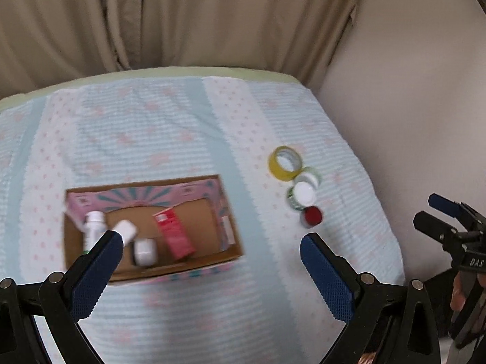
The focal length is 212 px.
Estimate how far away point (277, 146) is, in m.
0.60
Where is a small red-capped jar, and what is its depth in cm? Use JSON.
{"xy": [312, 217], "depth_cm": 47.2}
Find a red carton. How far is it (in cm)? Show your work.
Location: (174, 233)
Endpoints: (164, 239), (184, 228)
Apparent size = √((184 − 164)² + (239 − 228)²) = 23 px
Real size ≈ 4.4 cm
Depth = focal length × real size ÷ apparent size = 212 × 4.4 ÷ 23 = 40.6 cm
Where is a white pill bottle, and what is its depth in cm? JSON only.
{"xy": [94, 226], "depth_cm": 35.4}
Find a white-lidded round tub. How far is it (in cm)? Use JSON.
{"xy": [303, 194], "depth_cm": 48.4}
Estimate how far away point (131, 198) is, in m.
0.40
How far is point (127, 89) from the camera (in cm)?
60.2
